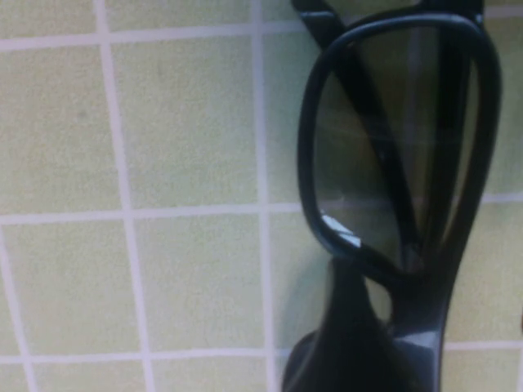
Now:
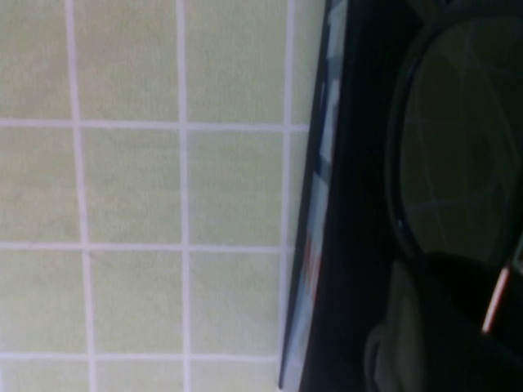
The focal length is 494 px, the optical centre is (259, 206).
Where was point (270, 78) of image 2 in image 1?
out of view
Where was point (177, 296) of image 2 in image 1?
out of view
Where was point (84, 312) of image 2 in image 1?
out of view
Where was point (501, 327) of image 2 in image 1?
on the gripper
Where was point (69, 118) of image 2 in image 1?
out of view
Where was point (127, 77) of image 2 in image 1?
out of view
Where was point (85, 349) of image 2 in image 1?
out of view
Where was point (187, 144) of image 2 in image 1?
out of view
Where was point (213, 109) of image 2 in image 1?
out of view
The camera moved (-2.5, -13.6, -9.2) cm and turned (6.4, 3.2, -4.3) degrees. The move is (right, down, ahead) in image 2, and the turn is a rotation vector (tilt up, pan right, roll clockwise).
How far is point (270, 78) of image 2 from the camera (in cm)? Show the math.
In image 1: out of view, so can't triangulate
Estimated depth ≈ 18.3 cm
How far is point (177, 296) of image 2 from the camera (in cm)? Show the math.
In image 1: out of view, so can't triangulate
Estimated depth ≈ 20.1 cm
